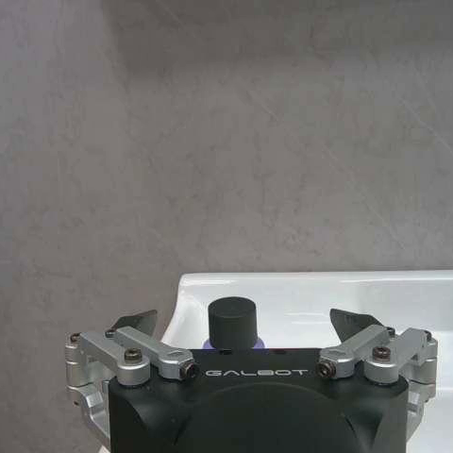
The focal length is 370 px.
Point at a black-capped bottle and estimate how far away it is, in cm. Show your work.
Position in the image: (233, 324)
Edge pixels: (209, 324), (256, 323)
Size in the image = √((256 - 209)² + (324 - 323)²) = 47 px
Real size ≈ 3.2 cm
Depth = focal length · real size / size in the image = 370 · 3.2 / 47 = 25.2 cm
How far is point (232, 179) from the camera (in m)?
0.440
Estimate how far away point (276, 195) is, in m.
0.439
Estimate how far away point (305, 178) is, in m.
0.430
